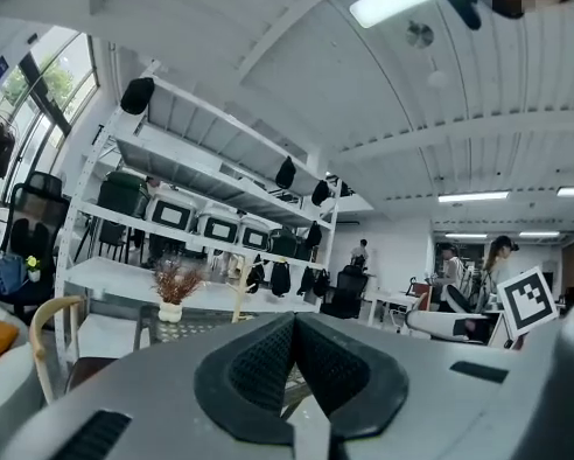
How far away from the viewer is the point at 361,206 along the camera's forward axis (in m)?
4.24

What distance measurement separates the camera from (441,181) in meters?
2.55

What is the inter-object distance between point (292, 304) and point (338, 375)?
5.132ft

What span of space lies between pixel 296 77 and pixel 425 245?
4.73 m

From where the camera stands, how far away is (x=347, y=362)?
0.06 metres

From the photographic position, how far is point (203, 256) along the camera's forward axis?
5464 mm

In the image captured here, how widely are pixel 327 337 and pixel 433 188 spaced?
13.376ft

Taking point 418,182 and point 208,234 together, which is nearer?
point 208,234

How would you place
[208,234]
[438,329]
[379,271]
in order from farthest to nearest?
[379,271]
[208,234]
[438,329]

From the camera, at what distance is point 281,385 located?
8.5 centimetres

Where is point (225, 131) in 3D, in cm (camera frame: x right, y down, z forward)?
(-47.0, -75.4, 120.5)

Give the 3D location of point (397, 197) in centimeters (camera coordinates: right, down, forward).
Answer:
(254.0, -74.0, 362.8)

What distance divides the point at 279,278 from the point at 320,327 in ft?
4.08

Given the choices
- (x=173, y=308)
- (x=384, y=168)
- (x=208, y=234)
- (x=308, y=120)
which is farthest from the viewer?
(x=384, y=168)

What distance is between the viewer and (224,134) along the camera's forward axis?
1.25 meters

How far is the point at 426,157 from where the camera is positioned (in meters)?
2.15

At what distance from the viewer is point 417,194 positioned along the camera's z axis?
3.23 metres

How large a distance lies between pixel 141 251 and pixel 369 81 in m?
4.30

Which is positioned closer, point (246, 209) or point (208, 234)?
point (208, 234)

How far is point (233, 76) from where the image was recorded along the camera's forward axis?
4.999 ft

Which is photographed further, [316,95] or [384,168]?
[384,168]

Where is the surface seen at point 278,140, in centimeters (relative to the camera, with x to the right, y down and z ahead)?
(-17.4, -173.7, 319.7)

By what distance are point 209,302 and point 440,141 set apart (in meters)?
2.85
